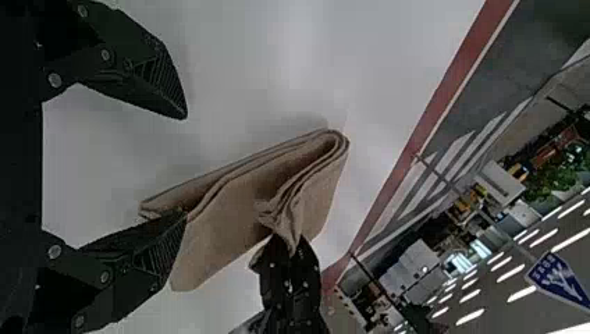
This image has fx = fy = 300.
> At what distance from the camera does the surface at 452,206 appear?
A) 17.50 m
B) 2.01 m
C) 8.51 m
D) 4.14 m
C
> Find the depth of the layered towel at 230,235.
A) 0.36 m
B) 0.65 m
C) 1.17 m
D) 2.11 m
A
> the surface at 526,223 or the surface at 329,124 nearer to camera
A) the surface at 329,124
B) the surface at 526,223
A
> Which is closer to where the photo was taken from, the surface at 263,74 or the surface at 212,35?
A) the surface at 263,74
B) the surface at 212,35
B
